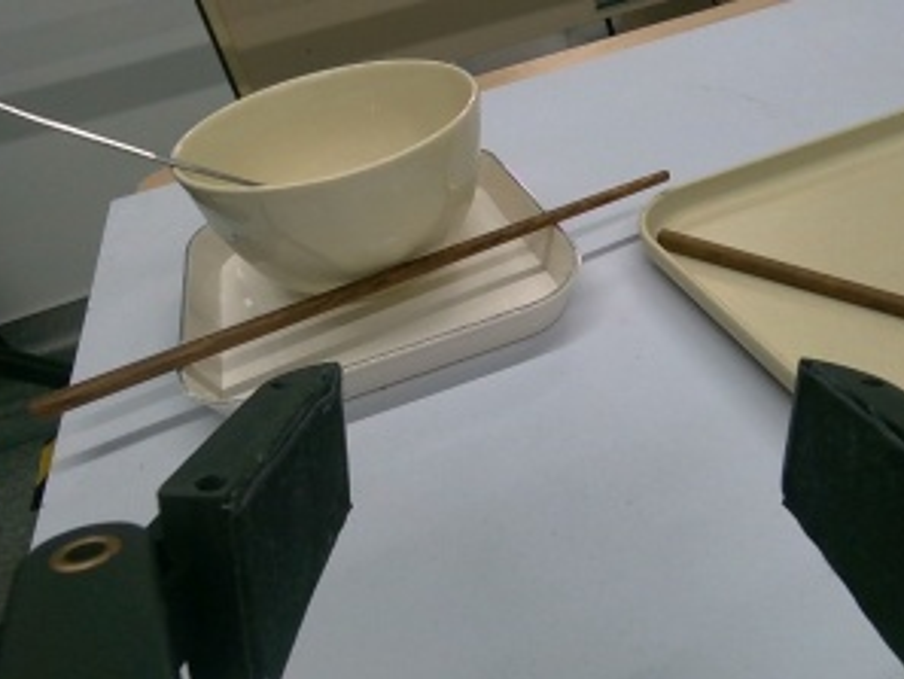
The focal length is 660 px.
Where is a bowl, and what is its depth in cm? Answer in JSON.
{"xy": [354, 141], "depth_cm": 30.7}
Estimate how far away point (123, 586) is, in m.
0.059
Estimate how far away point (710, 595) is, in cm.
15.9
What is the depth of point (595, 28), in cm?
160.3
